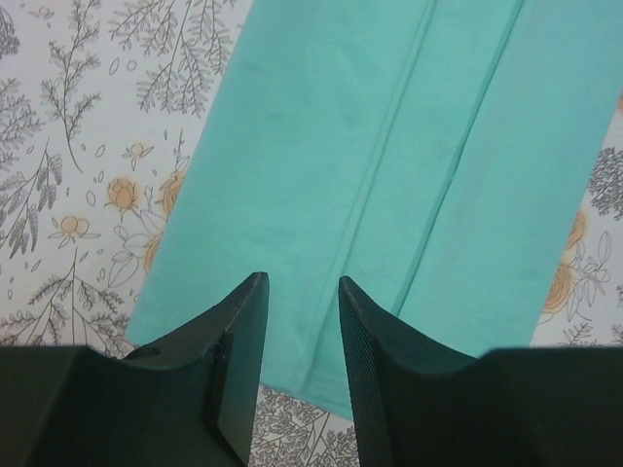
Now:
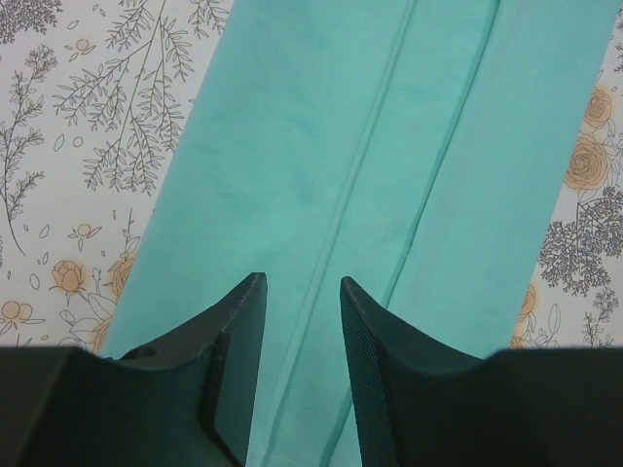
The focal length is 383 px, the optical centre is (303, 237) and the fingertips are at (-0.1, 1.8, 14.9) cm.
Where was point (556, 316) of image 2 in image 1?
[606, 245]
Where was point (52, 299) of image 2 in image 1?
[107, 215]
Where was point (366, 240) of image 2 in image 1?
[410, 164]
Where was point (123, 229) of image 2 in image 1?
[173, 149]
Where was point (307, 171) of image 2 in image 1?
[352, 93]
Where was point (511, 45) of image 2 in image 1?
out of view
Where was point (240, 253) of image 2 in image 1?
[285, 173]
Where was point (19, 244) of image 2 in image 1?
[77, 163]
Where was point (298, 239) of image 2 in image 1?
[343, 160]
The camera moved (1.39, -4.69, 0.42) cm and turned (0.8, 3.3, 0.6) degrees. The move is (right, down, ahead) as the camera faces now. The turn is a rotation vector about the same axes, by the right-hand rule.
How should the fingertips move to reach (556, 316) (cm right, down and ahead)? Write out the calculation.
Same point in image 1: (606, 245)
Lens distortion: small
Without the rotation = (606, 245) rotated by (-0.8, -3.3, -0.6) degrees = (572, 247)
Parallax in y = 247 - 316 = -69 px
Pixels from centre = 247 - 237 = 10 px
Depth = (focal length * move down - pixels from centre * move ahead) / parallax = (383 * (-4.69) - 10 * 0.42) / (-69) = (-1796.27 - 4.2) / (-69) = -1800.47 / (-69) = 26.1 cm
Right of the camera ≈ 17.5 cm
Down from the camera ≈ 5.5 cm
Offset = (right, down, depth) - fingertips = (17.5, 5.5, 26.1) - (-0.1, 1.8, 14.9) = (17.6, 3.7, 11.2) cm
Between the fingers? no
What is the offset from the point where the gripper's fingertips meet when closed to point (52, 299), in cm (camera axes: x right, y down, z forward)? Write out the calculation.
Same point in image 1: (107, 215)
Lens distortion: small
Without the rotation = (107, 215) rotated by (-0.8, -3.3, -0.6) degrees = (78, 222)
Parallax in y = 222 - 299 = -77 px
Pixels from centre = 222 - 237 = -15 px
Depth = (focal length * move down - pixels from centre * move ahead) / parallax = (383 * (-4.69) - (-15) * 0.42) / (-77) = (-1796.27 - (-6.3)) / (-77) = -1789.97 / (-77) = 23.2 cm
Right of the camera ≈ -15.5 cm
Down from the camera ≈ 3.8 cm
Offset = (right, down, depth) - fingertips = (-15.5, 3.8, 23.2) - (-0.1, 1.8, 14.9) = (-15.4, 2.0, 8.3) cm
Between the fingers? no
